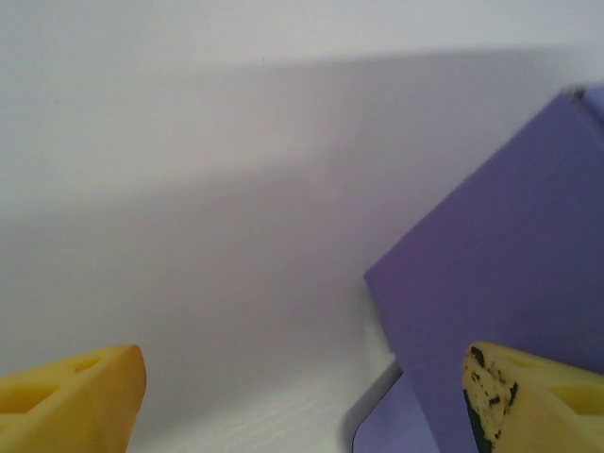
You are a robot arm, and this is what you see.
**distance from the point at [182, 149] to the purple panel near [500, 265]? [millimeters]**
Approximately 120 millimeters.

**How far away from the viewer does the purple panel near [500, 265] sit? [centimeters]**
It's about 9.5 centimeters away.

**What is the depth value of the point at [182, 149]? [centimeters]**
Close to 14.9 centimeters.

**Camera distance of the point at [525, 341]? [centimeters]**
It's 9.1 centimeters away.

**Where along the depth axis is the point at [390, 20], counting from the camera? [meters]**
The camera is 0.217 meters from the point at [390, 20].

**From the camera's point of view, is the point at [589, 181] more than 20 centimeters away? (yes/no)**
No

